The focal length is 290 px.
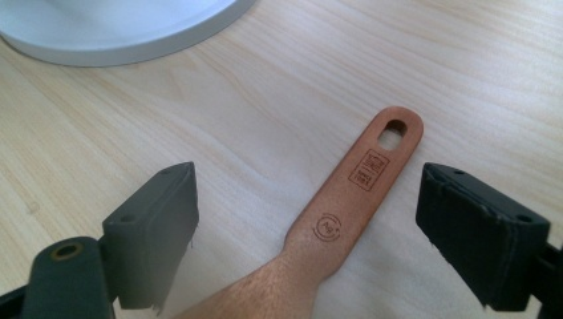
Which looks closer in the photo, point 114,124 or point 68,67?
point 114,124

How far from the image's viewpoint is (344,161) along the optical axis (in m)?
0.136

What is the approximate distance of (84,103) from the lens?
0.164m

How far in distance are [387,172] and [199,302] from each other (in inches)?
3.82

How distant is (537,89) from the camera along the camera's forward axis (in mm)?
163

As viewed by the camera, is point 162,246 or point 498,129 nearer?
point 162,246

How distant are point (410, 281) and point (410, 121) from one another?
75 millimetres

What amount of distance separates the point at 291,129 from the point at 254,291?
0.262 feet

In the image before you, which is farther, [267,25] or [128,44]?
[267,25]

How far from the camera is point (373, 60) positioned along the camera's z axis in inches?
6.92

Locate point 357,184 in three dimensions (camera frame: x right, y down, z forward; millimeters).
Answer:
(34, 11, 129)

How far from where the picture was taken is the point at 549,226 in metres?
0.061

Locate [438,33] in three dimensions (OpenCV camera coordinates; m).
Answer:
(0.102, -0.081, 0.186)

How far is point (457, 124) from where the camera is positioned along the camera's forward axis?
15.2 cm

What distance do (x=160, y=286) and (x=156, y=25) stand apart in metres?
0.165

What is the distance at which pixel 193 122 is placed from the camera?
0.156m

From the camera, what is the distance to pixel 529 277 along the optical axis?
0.064 m
